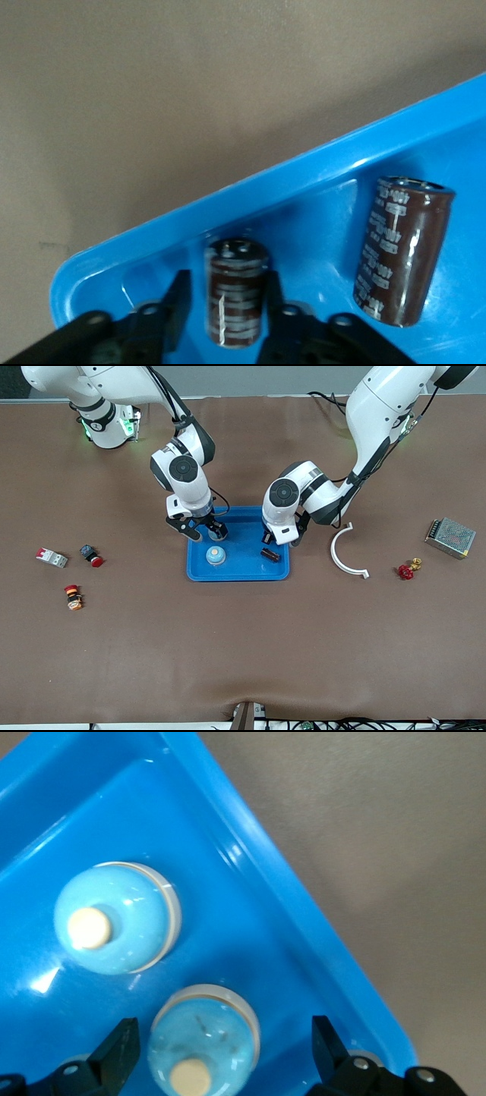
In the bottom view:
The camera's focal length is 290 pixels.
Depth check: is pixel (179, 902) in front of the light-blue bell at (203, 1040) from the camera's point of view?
Nope.

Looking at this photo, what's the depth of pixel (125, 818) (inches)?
Roughly 6.6 in.

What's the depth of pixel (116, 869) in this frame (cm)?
Approximately 14.6 cm.

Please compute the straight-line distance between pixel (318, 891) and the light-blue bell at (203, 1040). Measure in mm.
It comes to 102 mm.

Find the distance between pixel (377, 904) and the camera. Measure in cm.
Depth: 17.0 cm.

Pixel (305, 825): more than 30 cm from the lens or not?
Nope.

